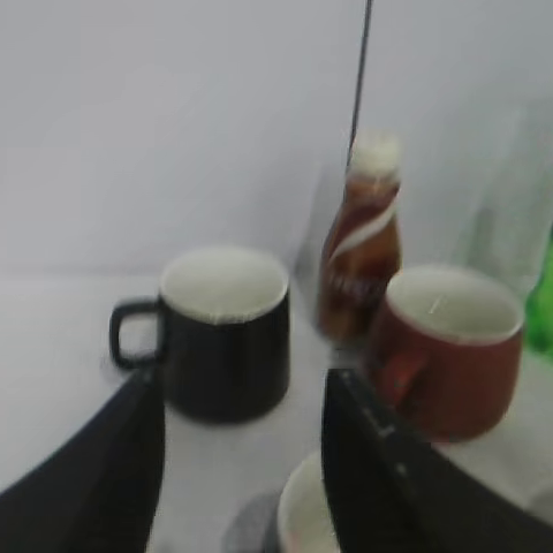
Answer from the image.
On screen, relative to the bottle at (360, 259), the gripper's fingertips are lower.
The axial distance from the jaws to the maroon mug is 180 mm.
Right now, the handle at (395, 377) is 219 mm from the gripper tips.
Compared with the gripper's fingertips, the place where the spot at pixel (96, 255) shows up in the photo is higher.
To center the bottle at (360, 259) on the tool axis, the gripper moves 88 mm right and 69 mm down.
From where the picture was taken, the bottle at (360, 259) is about 399 mm away.
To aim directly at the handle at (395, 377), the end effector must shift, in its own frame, down.
